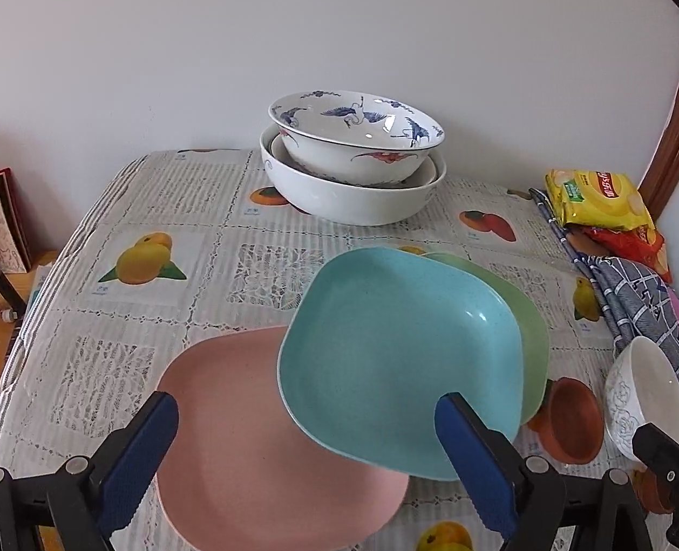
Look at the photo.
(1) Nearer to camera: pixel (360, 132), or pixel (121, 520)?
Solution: pixel (121, 520)
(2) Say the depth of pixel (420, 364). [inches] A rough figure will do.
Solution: 8
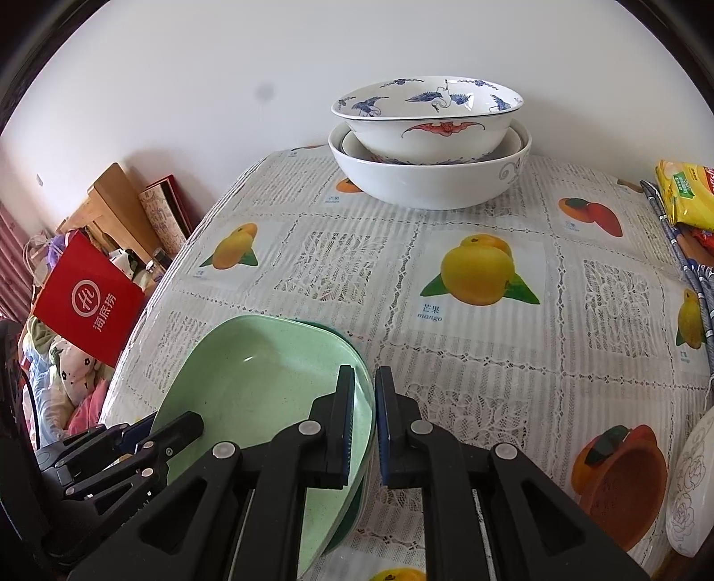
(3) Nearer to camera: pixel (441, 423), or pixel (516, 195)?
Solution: pixel (441, 423)
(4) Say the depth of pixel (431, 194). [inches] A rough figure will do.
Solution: 8
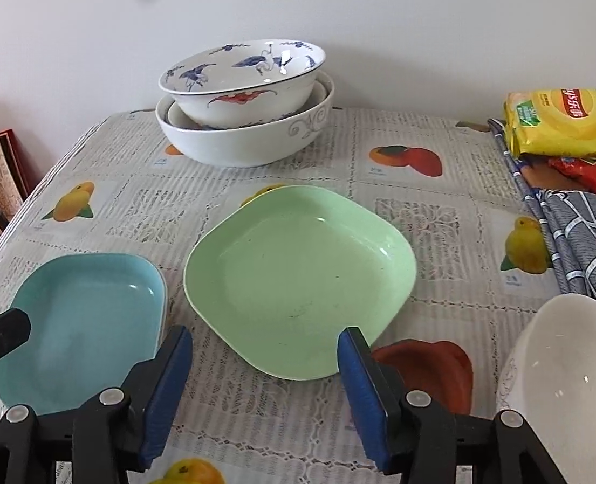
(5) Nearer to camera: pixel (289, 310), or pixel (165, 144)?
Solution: pixel (289, 310)
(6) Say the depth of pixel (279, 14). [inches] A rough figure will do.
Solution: 14
